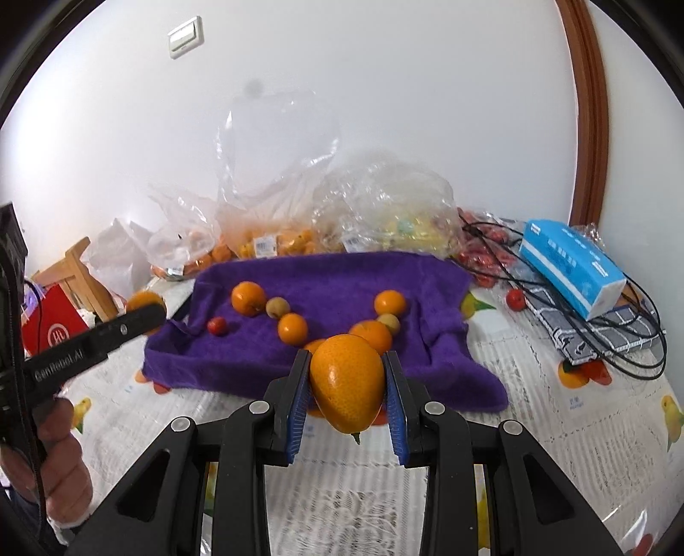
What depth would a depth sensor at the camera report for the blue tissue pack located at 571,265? The camera sees the blue tissue pack located at 571,265 at a depth of 23.0 centimetres.
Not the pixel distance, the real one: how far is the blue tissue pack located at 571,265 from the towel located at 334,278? The blue tissue pack located at 571,265 and the towel located at 334,278 are 32.0 centimetres apart.
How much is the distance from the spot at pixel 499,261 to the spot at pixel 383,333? The straight-line distance between the spot at pixel 499,261 and the spot at pixel 383,333 is 20.2 centimetres.
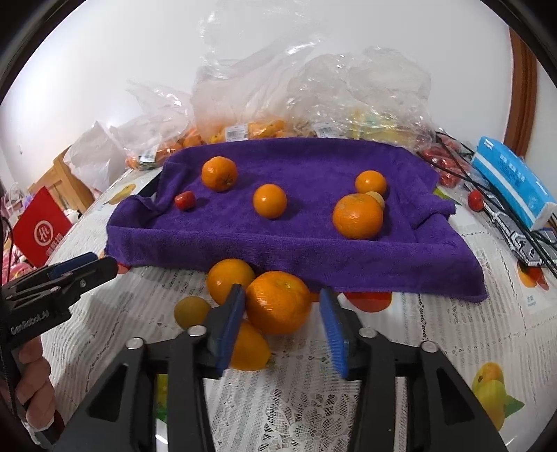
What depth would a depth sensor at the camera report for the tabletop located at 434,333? The camera sees the tabletop located at 434,333 at a depth of 11.0 centimetres.
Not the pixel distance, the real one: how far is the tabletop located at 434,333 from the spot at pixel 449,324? The tabletop located at 434,333 and the spot at pixel 449,324 are 1.6 centimetres apart.
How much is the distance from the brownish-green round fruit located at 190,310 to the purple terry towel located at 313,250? The straight-line distance between the brownish-green round fruit located at 190,310 and the purple terry towel located at 313,250 is 8.8 centimetres.
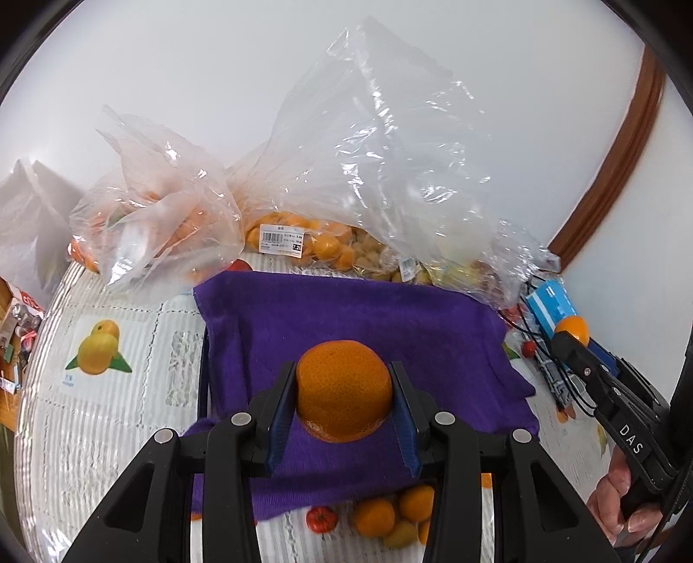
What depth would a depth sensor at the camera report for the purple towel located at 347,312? The camera sees the purple towel located at 347,312 at a depth of 29.2 centimetres.
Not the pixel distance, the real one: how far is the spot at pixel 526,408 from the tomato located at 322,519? The spot at pixel 526,408 and the tomato located at 322,519 are 24.4 centimetres apart.
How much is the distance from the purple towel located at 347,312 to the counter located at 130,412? The straight-line distance between the purple towel located at 347,312 and the counter located at 130,412 is 24.5 centimetres.
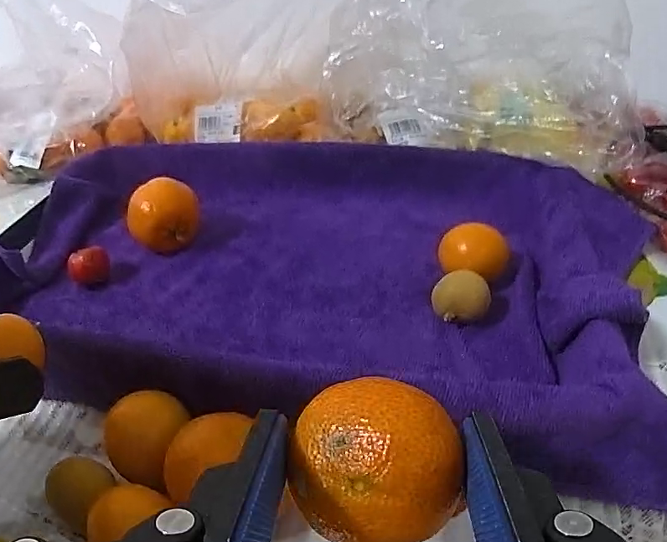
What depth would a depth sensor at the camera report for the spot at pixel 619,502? The camera sees the spot at pixel 619,502 at a depth of 14.5 centimetres.
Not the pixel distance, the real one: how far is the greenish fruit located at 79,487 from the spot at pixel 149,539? The greenish fruit located at 79,487 and the spot at pixel 149,539 are 10.0 centimetres apart.
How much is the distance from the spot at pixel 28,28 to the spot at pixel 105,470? The straight-line distance between the spot at pixel 28,28 and the spot at pixel 105,470 is 36.5 centimetres.
